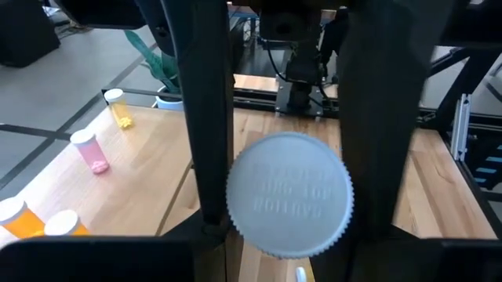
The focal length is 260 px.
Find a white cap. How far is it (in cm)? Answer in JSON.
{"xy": [289, 194], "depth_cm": 6.2}
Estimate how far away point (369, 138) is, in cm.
6.3
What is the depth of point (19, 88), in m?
2.341
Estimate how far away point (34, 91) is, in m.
2.315
